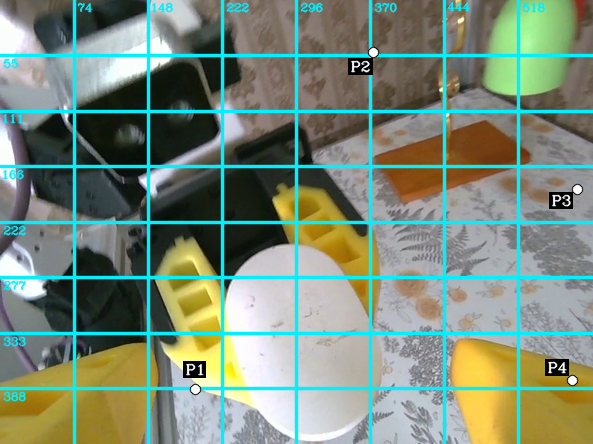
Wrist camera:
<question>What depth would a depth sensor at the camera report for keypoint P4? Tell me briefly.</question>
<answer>Around 2.8 in.</answer>
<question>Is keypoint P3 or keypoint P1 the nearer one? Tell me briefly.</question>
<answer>Going with keypoint P1.</answer>
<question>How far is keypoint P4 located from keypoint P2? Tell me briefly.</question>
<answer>roughly 29.8 in</answer>
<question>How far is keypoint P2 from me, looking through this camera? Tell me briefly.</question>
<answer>About 28.5 in.</answer>
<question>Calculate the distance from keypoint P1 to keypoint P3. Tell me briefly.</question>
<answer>I'd say 22.8 in.</answer>
